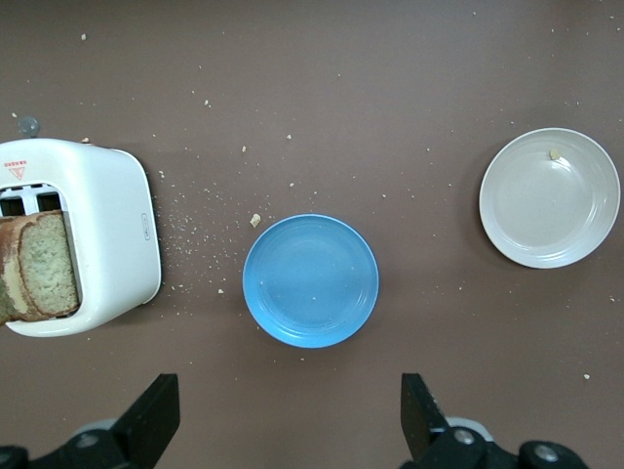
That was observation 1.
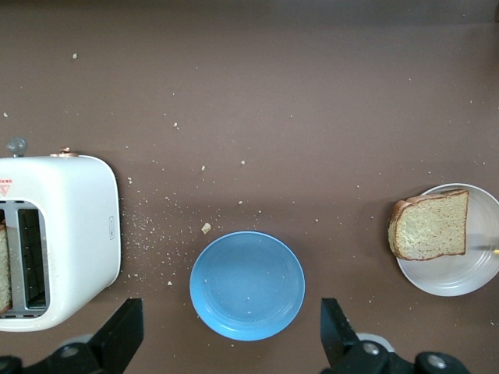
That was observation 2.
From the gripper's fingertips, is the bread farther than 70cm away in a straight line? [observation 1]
no
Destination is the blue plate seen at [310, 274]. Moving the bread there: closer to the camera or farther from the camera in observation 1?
farther
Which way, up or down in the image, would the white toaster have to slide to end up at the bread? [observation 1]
down
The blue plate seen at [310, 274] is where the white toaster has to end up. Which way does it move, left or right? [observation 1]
right
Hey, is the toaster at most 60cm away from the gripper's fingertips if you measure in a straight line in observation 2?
yes
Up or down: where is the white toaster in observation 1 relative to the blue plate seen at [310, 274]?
up
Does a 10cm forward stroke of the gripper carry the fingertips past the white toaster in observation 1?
no
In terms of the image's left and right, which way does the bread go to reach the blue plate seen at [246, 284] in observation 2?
left
